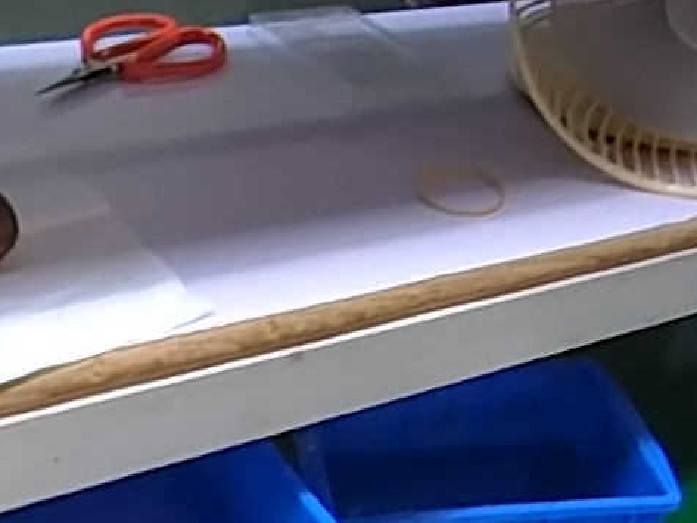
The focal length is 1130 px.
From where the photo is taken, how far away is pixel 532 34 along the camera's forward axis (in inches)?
22.14

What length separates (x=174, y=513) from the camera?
0.568 metres

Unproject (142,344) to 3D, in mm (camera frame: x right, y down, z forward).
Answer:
(-73, 29, 408)

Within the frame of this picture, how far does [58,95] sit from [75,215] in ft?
0.454

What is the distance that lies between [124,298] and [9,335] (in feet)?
0.143

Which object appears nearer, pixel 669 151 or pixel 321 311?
pixel 321 311

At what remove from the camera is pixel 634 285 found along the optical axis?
1.733ft

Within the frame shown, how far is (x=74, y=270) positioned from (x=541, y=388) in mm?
338

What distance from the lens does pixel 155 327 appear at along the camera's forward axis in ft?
1.368

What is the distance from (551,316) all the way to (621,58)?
13.8 centimetres

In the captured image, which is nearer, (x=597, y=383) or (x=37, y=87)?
(x=37, y=87)

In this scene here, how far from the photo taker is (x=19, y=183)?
489mm

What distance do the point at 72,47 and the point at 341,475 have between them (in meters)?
0.289

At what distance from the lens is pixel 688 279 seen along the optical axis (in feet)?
1.771

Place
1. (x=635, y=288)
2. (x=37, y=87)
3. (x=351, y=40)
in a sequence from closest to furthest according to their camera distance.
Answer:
(x=635, y=288) < (x=37, y=87) < (x=351, y=40)

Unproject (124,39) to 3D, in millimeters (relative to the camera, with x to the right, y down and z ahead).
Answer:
(-127, -126, 642)

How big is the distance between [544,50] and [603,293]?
0.129 m

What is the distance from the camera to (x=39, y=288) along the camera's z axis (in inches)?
16.95

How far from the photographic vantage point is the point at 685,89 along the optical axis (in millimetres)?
563

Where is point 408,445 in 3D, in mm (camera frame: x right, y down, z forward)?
(37, 111, 691)

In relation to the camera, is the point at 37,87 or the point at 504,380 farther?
the point at 504,380

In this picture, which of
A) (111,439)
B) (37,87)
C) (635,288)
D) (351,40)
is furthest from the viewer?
(351,40)

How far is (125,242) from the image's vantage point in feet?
1.522
